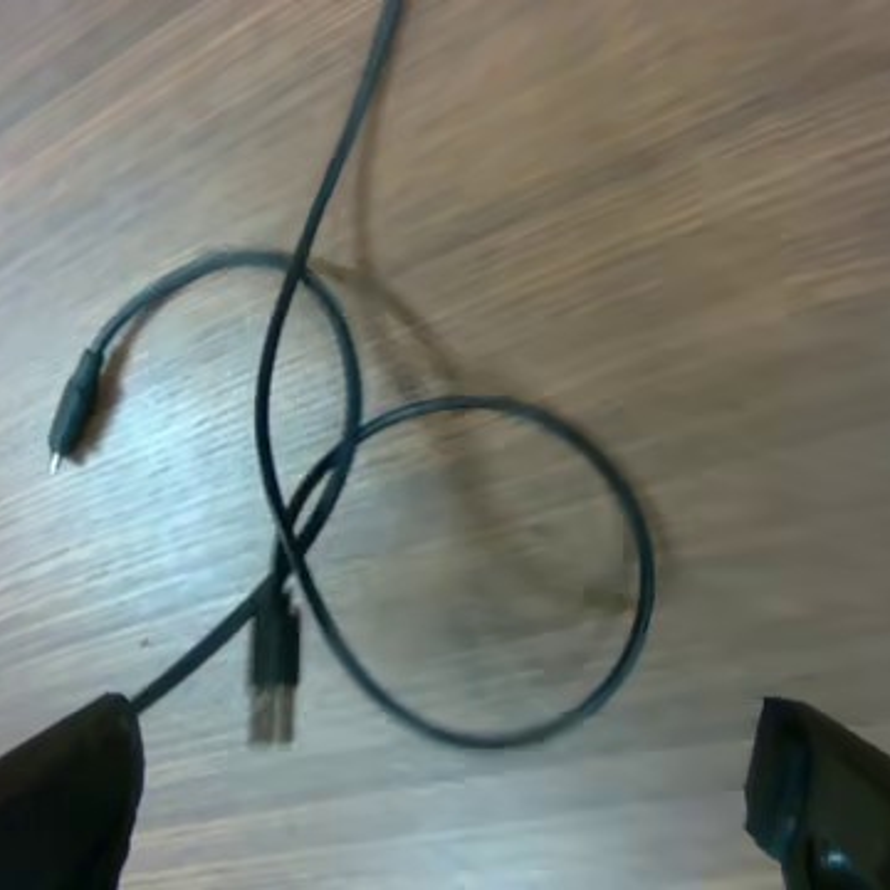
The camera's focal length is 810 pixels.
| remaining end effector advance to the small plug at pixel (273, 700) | 4.4 in. |
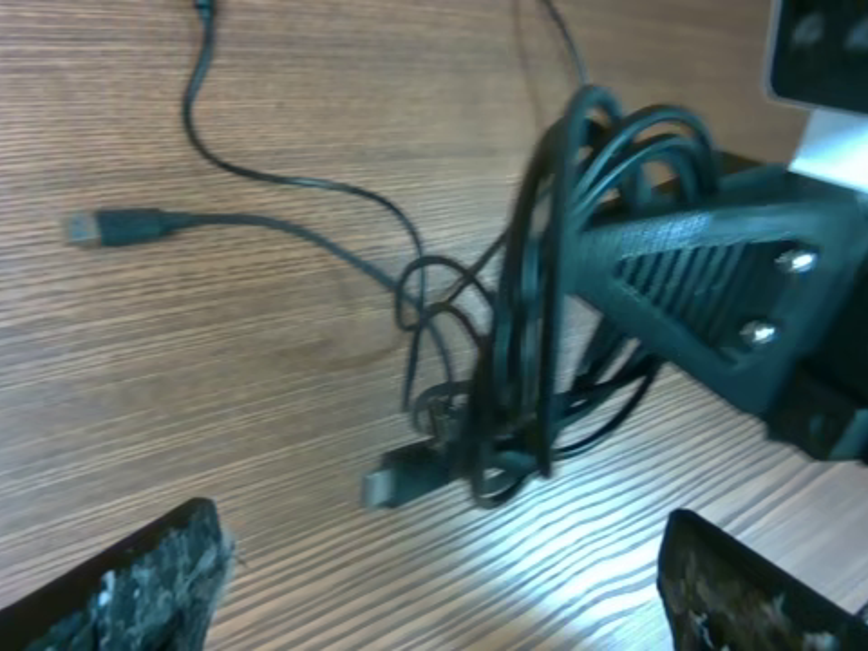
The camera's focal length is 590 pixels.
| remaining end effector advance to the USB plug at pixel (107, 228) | 6.5 in. |
